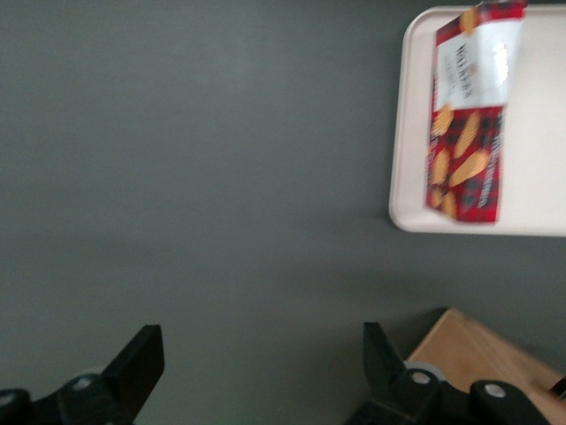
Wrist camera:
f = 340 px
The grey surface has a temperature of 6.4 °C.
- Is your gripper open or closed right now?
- My gripper is open.
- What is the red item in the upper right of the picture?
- It is a packet with pictures of cookies on it.
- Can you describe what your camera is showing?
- A red tartan cookie packet lies on a pale tray at the upper right of a grey surface, with a brown wooden-looking piece at the lower right and my black gripper fingers along the bottom.
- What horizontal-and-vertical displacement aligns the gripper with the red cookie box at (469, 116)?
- Right 199 millimeters, up 122 millimeters
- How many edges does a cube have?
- Twelve edges
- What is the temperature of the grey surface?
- 6.4 °C
